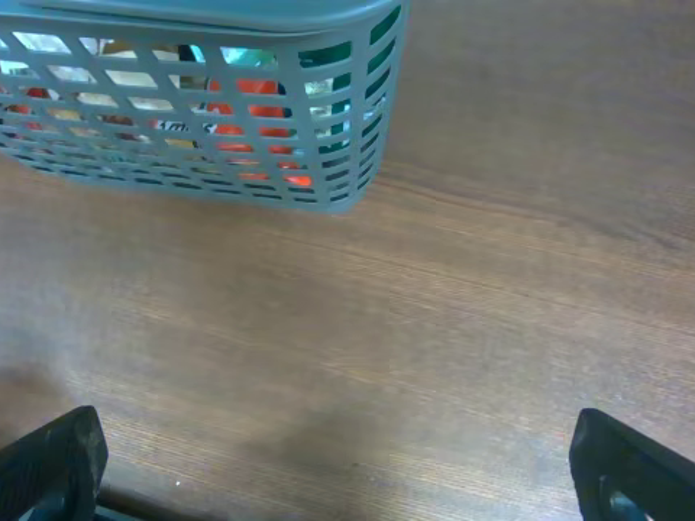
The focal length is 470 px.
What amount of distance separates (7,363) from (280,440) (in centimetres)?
26.3

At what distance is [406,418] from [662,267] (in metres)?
0.26

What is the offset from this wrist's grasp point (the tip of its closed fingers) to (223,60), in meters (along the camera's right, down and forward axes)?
(-0.056, -0.129, 0.124)

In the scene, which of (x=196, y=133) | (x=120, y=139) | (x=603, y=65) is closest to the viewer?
(x=196, y=133)

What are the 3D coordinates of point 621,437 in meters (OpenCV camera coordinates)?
(0.046, 0.030, 0.080)

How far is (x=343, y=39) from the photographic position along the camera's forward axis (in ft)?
0.66

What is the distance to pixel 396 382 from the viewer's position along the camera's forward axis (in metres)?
0.39

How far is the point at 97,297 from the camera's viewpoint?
43.6cm

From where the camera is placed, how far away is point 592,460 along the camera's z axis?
88 mm

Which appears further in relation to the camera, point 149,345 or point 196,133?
point 149,345

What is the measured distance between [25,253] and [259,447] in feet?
0.99

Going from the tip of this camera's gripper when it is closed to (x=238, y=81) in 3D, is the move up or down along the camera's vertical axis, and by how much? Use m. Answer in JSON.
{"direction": "up", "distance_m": 0.127}

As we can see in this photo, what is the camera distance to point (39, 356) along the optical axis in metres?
0.42

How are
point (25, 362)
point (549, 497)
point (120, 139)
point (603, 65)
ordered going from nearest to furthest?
point (120, 139) → point (549, 497) → point (25, 362) → point (603, 65)

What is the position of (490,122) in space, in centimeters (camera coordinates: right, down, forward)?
(14.2, -13.8, 47.0)

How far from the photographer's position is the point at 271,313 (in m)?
0.42

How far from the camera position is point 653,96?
468 millimetres

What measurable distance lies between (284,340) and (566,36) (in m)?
0.43

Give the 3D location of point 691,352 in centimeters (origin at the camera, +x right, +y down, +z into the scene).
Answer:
(28.1, 7.5, 38.6)

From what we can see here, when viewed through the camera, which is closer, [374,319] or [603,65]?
[374,319]

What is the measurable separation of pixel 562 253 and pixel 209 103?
1.059 feet

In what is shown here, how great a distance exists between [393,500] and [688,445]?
0.23m

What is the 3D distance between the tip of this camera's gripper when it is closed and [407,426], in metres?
0.31

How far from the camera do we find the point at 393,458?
0.38m

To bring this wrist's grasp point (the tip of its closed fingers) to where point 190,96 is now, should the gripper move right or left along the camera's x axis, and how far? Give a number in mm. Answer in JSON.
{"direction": "left", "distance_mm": 84}

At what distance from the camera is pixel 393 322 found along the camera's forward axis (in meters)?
0.41

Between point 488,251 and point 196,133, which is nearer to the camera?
point 196,133
